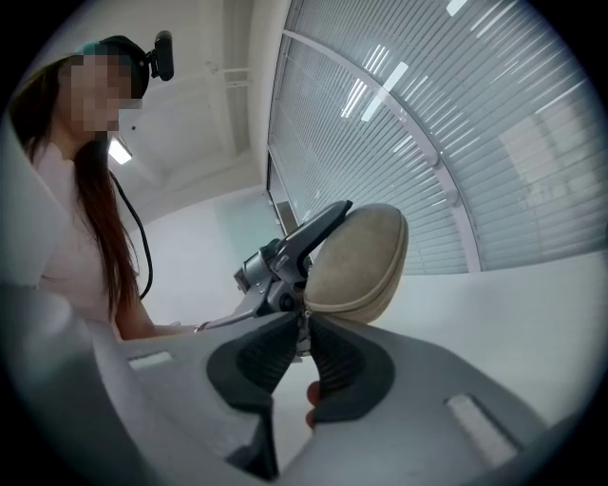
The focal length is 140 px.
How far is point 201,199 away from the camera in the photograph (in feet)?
7.025

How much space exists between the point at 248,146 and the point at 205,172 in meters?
1.018

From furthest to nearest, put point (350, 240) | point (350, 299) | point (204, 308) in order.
point (204, 308) > point (350, 240) > point (350, 299)

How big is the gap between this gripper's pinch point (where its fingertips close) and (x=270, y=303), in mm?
22

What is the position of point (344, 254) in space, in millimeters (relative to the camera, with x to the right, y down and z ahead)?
(31, 11, 111)

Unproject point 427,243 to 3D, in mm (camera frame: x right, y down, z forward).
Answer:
(356, 9, 343)

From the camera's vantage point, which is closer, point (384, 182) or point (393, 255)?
point (393, 255)

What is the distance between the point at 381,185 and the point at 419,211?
155mm

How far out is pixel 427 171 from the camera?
0.912 ft

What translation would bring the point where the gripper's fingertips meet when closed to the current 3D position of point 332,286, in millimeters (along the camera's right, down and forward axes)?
(28, -18, -2)

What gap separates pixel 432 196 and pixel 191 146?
10.835 ft

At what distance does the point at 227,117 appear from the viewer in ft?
5.381

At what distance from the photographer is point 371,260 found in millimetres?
101

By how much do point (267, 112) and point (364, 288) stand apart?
64.18 inches

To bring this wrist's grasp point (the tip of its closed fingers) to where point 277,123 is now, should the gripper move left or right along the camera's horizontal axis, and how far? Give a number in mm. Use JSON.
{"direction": "left", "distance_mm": 235}

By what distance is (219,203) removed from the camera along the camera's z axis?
2.084 metres

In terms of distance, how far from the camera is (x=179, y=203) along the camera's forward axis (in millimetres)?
2025

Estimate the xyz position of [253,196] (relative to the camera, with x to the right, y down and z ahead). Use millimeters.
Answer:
(-866, -743, 2242)

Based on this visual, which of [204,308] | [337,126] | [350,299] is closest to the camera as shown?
[350,299]

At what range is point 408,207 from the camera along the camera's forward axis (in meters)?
0.371

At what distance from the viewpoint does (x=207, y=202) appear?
2.040 m

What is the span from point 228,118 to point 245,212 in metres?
1.567

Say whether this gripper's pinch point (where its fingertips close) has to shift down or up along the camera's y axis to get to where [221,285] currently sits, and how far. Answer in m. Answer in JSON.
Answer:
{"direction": "down", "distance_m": 0.592}

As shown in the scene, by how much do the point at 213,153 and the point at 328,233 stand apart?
10.967 feet

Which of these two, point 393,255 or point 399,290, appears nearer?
point 393,255

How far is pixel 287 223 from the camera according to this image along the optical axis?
2.238 metres

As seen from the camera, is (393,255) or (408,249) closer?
(393,255)
